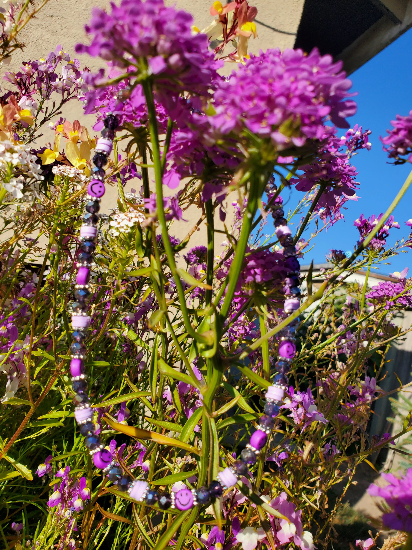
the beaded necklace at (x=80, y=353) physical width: 5 inches
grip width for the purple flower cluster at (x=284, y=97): 2 inches
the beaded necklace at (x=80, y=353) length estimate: 9 inches
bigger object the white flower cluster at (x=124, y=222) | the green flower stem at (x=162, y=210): The green flower stem
